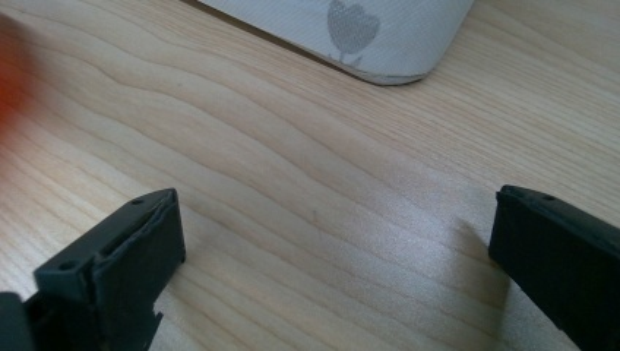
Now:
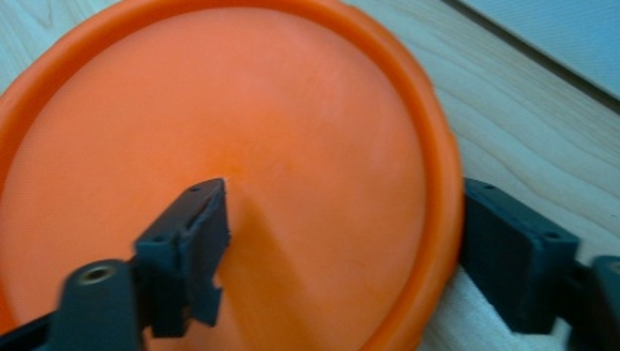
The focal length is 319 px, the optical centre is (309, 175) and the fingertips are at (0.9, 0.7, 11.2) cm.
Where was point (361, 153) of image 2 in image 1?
out of view
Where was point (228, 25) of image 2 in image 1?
out of view
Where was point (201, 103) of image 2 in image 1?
out of view
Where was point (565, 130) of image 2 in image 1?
[159, 32]
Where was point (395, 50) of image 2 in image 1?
out of view
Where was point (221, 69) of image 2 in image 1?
out of view
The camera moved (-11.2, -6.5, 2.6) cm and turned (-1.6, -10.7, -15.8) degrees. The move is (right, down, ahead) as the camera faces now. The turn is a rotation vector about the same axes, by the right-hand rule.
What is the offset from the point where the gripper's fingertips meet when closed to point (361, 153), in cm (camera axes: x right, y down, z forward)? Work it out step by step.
Match in image 1: out of view, so can't triangulate
Depth by eye ≈ 9.7 cm
Right of the camera = (x − centre x) × depth ÷ focal length = (361 − 309) × 9.7 ÷ 319 = 1.6 cm
Down from the camera = (y − centre y) × depth ÷ focal length = (153 − 175) × 9.7 ÷ 319 = -0.7 cm
From the fingertips = (right, down, depth) − fingertips = (1.6, -0.7, 9.7) − (0.9, 0.7, 11.2) = (0.7, -1.4, -1.5) cm
Would closing now pinch that exact spot? maybe
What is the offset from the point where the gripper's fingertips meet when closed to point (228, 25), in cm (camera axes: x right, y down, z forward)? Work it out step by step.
Match in image 1: out of view, so can't triangulate
Depth by eye ≈ 12.9 cm
Right of the camera = (x − centre x) × depth ÷ focal length = (228 − 309) × 12.9 ÷ 319 = -3.3 cm
Down from the camera = (y − centre y) × depth ÷ focal length = (25 − 175) × 12.9 ÷ 319 = -6.1 cm
From the fingertips = (right, down, depth) − fingertips = (-3.3, -6.1, 12.9) − (0.9, 0.7, 11.2) = (-4.2, -6.8, 1.7) cm
Would closing now pinch that exact spot? no
